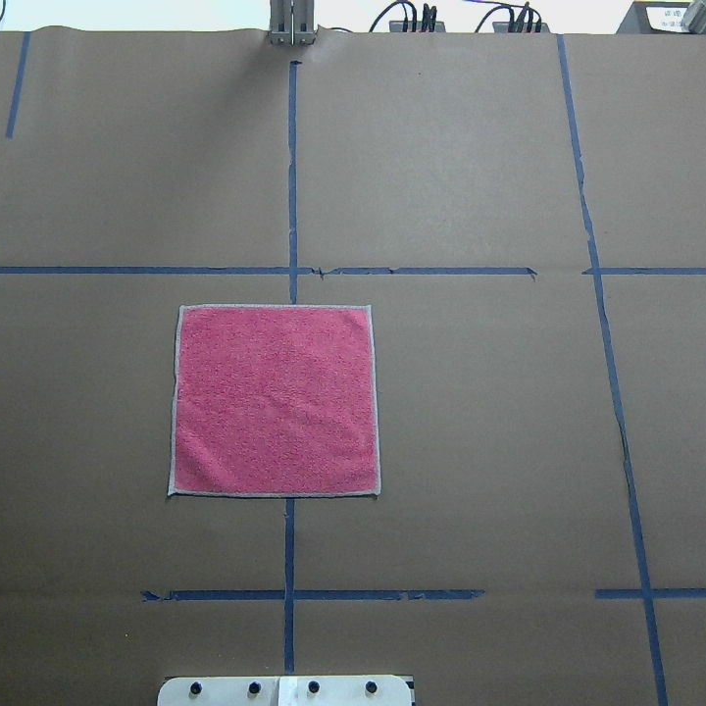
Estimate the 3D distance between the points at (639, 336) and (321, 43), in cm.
61.7
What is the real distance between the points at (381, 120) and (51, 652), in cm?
79.6
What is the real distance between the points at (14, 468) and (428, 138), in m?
0.699
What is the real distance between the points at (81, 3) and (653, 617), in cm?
127.1
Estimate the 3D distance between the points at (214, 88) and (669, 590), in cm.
87.7
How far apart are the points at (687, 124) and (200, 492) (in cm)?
85.1
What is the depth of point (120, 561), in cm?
76.6
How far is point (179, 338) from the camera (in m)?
0.858
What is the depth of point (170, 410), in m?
0.828
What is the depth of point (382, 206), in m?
0.933
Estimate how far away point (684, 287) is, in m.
0.894
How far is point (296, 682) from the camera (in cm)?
70.7
